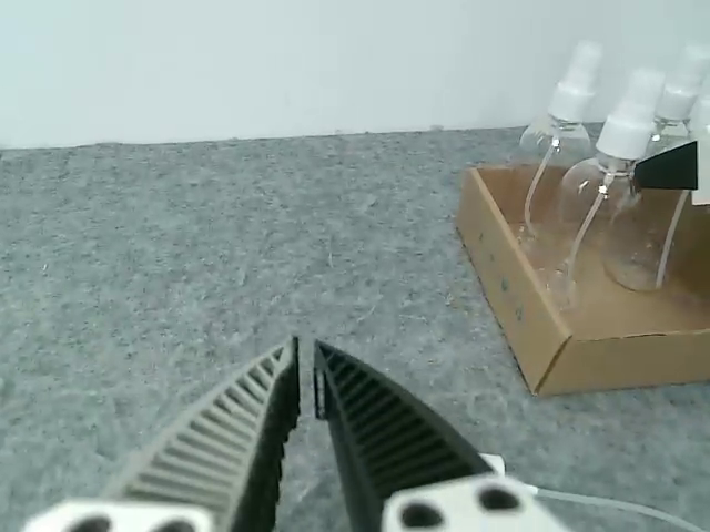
how far is it the point at (478, 468) to the point at (487, 504)
Answer in centimetres.
=> 0.9 cm
How much farther off is the point at (478, 244) than the point at (385, 400), in centimetres?
=> 25.5 cm
Is it the case that the point at (478, 468) lies farther from the camera than the point at (48, 20)?
=> no
I'm trying to figure out if the point at (687, 418) or the point at (487, 504) is closer to the camera. Which?
=> the point at (487, 504)
Taking 20 cm as the threshold, is the point at (179, 166) beyond it from the camera?
=> yes
Based on this photo, what's the distance between the point at (385, 400) and the point at (478, 244), in centimetres?
=> 27.2 cm
